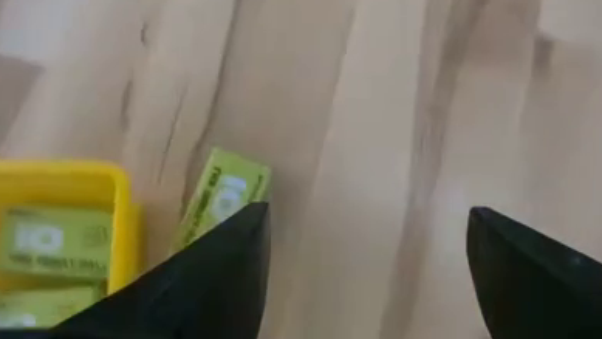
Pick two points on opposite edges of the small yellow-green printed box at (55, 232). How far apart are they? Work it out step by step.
Physical size: about 3.0 cm
Edges: (52, 275), (57, 207)
Size in pixels = sqrt((57 - 52)^2 + (275 - 207)^2) = 68 px
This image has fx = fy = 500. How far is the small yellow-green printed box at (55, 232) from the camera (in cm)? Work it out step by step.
Distance = focal length * physical size / size in pixels = 500 * 3.0 / 68 = 22.1 cm
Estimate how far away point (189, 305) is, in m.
0.06
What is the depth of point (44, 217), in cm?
22.5
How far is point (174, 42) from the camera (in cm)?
25.5
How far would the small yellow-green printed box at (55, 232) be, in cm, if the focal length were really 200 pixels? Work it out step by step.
Distance = focal length * physical size / size in pixels = 200 * 3.0 / 68 = 8.8 cm
